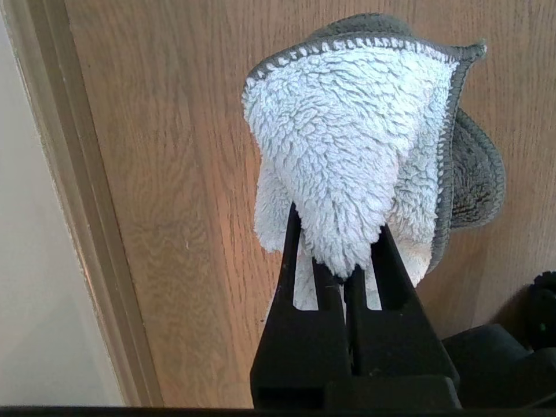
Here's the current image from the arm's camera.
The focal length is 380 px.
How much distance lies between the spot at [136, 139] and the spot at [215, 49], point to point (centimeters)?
14.3

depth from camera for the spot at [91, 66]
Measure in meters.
0.432

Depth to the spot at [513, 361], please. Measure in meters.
0.388

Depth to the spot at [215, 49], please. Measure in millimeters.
420

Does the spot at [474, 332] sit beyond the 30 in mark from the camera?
No.

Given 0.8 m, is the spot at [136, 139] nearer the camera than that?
Yes.

